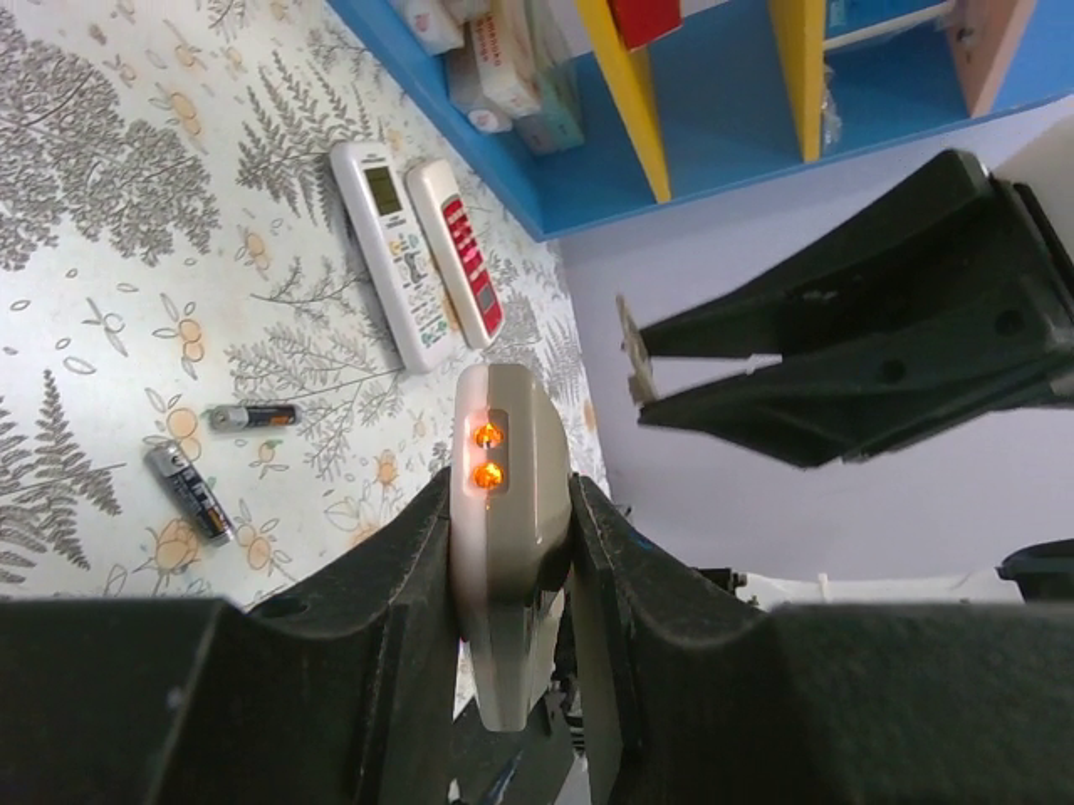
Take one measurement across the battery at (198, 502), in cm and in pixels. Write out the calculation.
Physical size: about 4.3 cm
Endpoints: (158, 446), (227, 542)
Size in pixels = sqrt((227 - 158)^2 + (542 - 446)^2) = 118 px
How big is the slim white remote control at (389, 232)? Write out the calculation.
Physical size: about 12.7 cm
Endpoints: (356, 142), (437, 363)
Size in pixels = sqrt((437 - 356)^2 + (363 - 142)^2) = 235 px
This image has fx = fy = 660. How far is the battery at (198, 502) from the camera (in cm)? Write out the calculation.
Distance from the camera = focal length * physical size / size in pixels = 660 * 4.3 / 118 = 24.1 cm
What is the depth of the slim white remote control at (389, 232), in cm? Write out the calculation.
Distance from the camera = focal length * physical size / size in pixels = 660 * 12.7 / 235 = 35.7 cm
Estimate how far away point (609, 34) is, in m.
0.442
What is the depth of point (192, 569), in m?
0.233
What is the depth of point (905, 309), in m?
0.225
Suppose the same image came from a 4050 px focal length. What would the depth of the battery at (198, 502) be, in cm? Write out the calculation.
Distance from the camera = focal length * physical size / size in pixels = 4050 * 4.3 / 118 = 147.6 cm
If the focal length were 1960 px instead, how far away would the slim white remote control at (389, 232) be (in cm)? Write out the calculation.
Distance from the camera = focal length * physical size / size in pixels = 1960 * 12.7 / 235 = 105.9 cm
